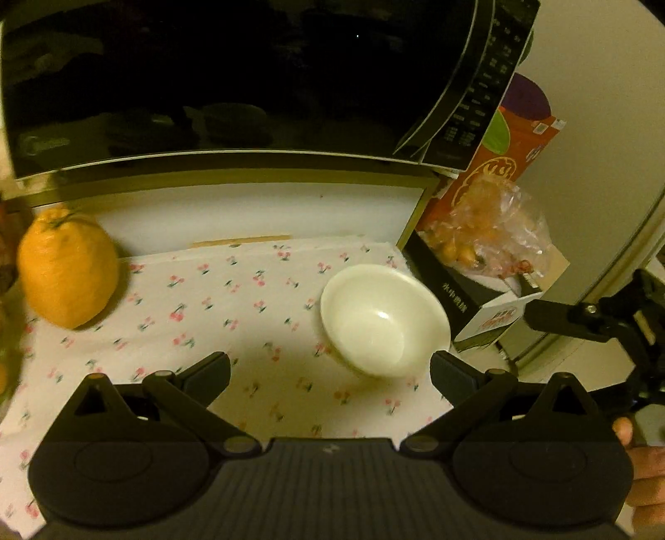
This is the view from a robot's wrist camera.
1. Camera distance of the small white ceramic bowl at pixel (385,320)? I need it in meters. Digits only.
0.303
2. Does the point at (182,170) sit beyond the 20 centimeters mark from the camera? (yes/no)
Yes
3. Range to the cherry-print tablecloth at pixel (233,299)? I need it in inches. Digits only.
10.9
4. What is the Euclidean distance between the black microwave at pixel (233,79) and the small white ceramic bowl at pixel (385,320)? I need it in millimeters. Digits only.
250
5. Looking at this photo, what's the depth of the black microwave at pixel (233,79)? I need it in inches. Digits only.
6.7
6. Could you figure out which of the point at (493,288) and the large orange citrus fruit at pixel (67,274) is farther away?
point at (493,288)
